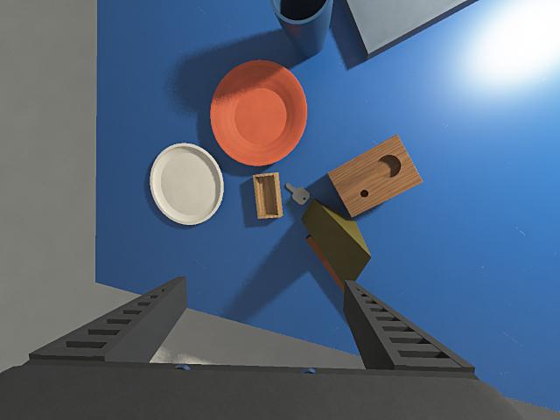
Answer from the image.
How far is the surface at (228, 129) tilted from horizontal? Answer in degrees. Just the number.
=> 29
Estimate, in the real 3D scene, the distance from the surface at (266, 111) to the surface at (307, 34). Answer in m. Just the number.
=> 0.12
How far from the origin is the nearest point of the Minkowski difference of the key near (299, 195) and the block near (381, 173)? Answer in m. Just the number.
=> 0.04
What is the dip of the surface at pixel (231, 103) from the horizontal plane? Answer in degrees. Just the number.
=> 28
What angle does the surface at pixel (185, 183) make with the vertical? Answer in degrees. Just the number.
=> 90
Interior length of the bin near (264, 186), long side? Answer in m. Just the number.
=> 0.06
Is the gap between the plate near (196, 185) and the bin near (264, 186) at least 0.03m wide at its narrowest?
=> yes
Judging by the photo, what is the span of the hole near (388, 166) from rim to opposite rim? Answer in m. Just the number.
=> 0.03
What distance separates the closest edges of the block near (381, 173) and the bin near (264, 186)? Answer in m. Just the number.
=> 0.08
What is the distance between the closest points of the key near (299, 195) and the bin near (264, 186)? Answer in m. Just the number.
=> 0.01
